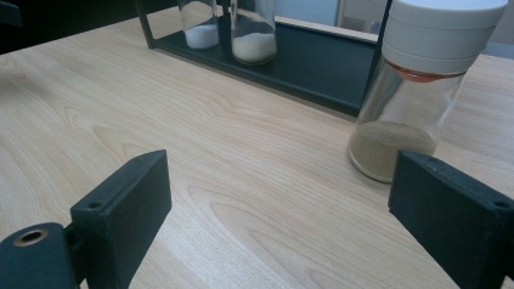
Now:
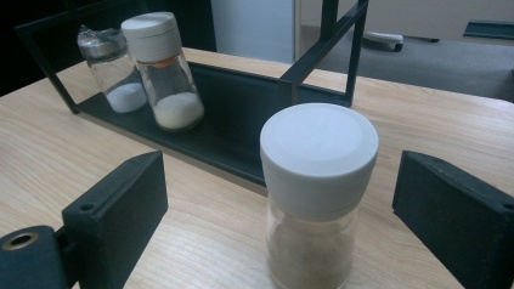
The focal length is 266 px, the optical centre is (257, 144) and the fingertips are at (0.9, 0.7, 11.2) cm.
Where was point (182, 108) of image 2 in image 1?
[261, 42]
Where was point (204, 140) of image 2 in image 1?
[278, 72]
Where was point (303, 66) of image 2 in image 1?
out of view
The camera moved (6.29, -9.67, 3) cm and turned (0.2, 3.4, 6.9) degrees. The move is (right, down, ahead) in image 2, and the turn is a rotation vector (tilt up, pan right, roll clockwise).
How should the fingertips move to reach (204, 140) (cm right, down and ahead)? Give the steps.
Match in image 1: (278, 72)
Lens distortion: small
With the camera's turn undone = (278, 72) rotated by (-0.2, -3.4, -6.9) degrees = (253, 72)
Parallax in y = 72 - 140 = -68 px
Pixels from centre = 72 - 144 = -72 px
Depth = (focal length * move down - pixels from centre * move ahead) / parallax = (266 * (-9.67) - (-72) * 3) / (-68) = (-2572.22 - (-216)) / (-68) = -2356.22 / (-68) = 34.7 cm
Right of the camera = (x - centre x) * depth / focal length = (204 - 257) * 34.7 / 266 = -6.9 cm
Down from the camera = (y - centre y) * depth / focal length = (140 - 144) * 34.7 / 266 = -0.5 cm
Offset = (right, down, depth) - fingertips = (-6.9, -0.5, 34.7) - (0.9, 0.7, 11.2) = (-7.8, -1.2, 23.5) cm
Between the fingers? no
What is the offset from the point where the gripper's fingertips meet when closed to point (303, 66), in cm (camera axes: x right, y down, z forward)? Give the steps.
Match in image 1: out of view, so can't triangulate
Depth: about 18.1 cm
Right of the camera = (x - centre x) * depth / focal length = (303 - 257) * 18.1 / 266 = 3.1 cm
Down from the camera = (y - centre y) * depth / focal length = (66 - 144) * 18.1 / 266 = -5.3 cm
Offset = (right, down, depth) - fingertips = (3.1, -5.3, 18.1) - (0.9, 0.7, 11.2) = (2.2, -6.0, 6.9) cm
Between the fingers? no
